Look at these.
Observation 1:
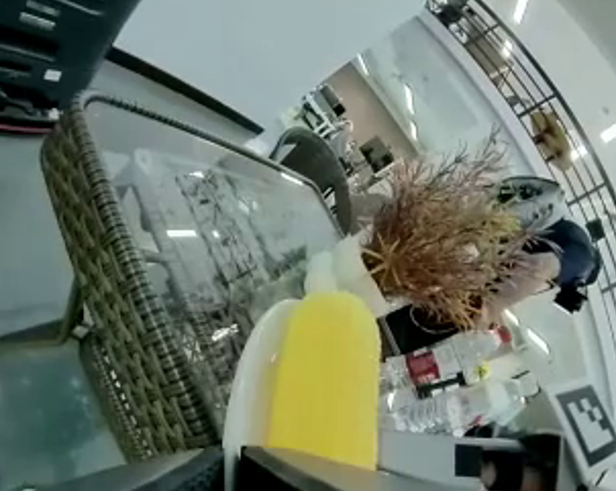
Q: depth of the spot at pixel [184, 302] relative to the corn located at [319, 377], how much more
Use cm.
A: 8.2 centimeters
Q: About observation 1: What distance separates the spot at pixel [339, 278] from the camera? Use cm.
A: 36.2 centimeters
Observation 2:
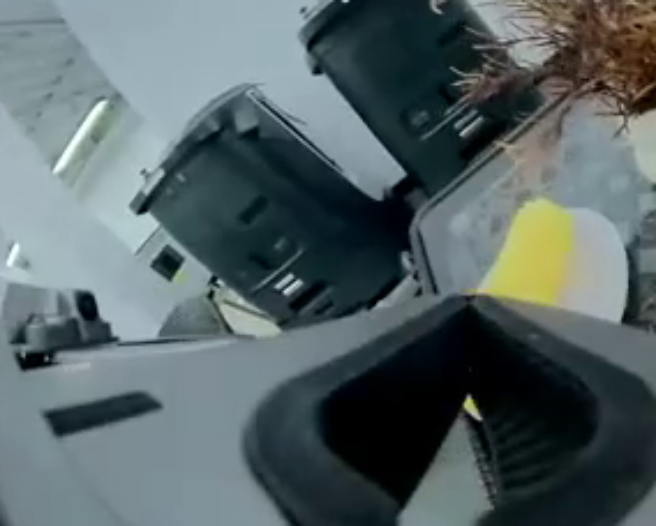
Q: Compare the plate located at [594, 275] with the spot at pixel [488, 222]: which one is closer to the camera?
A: the plate located at [594, 275]
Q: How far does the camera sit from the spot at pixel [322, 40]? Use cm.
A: 99.1 centimeters
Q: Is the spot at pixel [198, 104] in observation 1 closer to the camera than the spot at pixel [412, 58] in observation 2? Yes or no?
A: no
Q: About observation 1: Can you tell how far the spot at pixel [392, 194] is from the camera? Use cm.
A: 34.0 centimeters
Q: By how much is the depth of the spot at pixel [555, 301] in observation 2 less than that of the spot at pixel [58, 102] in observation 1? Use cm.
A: 58.0 centimeters
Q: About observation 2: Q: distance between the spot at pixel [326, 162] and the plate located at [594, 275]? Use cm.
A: 134.4 centimeters
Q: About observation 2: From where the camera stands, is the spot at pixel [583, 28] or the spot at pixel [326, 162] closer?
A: the spot at pixel [583, 28]
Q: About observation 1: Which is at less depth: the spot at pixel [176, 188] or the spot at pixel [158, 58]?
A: the spot at pixel [176, 188]
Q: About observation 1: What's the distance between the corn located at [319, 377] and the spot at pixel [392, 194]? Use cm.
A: 25.8 centimeters
